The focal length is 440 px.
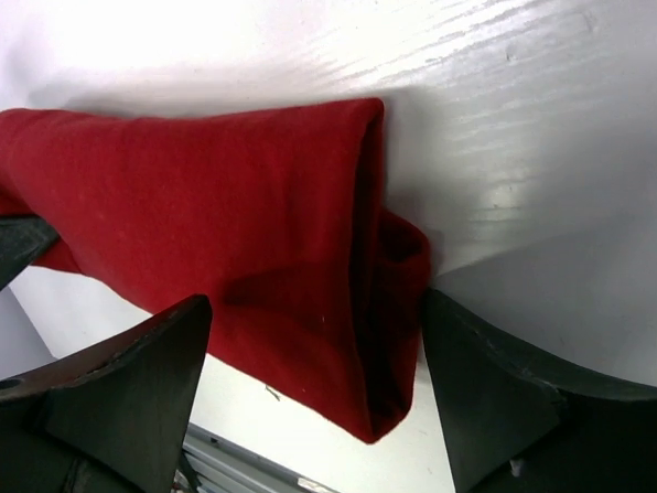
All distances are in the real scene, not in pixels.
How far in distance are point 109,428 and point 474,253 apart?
10.3cm

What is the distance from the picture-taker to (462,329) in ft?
0.348

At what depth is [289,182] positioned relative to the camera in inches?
4.67

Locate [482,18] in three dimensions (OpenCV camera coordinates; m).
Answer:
(0.036, -0.054, 0.101)

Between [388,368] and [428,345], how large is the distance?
0.017 metres

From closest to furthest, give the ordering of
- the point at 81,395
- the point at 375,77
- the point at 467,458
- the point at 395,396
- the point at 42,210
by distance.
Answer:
the point at 81,395
the point at 467,458
the point at 375,77
the point at 395,396
the point at 42,210

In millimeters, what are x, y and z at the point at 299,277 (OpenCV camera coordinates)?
(-9, 9, 128)

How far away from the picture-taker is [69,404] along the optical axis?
0.230 feet

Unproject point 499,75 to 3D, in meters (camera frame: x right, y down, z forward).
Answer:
(0.042, -0.041, 0.105)

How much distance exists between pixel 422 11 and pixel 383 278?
0.244ft

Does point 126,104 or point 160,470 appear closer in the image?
point 160,470

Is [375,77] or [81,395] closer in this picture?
[81,395]

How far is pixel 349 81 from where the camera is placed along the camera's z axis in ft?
0.429

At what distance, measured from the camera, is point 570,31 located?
9.2 centimetres

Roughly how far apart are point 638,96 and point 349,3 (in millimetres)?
75

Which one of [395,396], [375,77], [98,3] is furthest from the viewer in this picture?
[98,3]

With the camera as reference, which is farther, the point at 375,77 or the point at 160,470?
the point at 375,77

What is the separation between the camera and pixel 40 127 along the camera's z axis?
196mm

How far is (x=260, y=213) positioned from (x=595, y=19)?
9.2 centimetres

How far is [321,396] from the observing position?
0.144 metres

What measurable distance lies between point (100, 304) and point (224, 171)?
30.2 cm

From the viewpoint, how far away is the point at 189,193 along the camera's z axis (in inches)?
5.59

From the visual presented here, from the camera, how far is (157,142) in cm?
14.9
